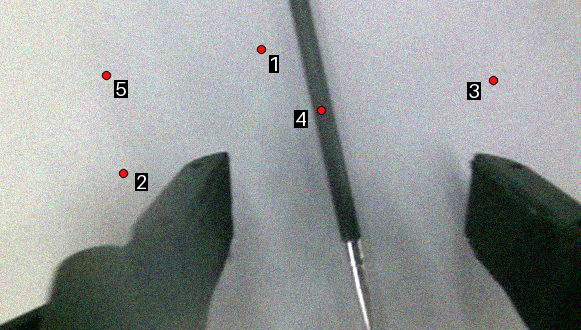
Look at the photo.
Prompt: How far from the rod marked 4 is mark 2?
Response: 6.5 centimeters

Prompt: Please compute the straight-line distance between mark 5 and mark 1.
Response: 5.0 centimeters

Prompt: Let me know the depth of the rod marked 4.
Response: 11.7 centimeters

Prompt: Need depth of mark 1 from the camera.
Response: 12.2 centimeters

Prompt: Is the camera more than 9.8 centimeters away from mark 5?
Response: yes

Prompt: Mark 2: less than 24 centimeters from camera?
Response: yes

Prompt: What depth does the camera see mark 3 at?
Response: 11.3 centimeters

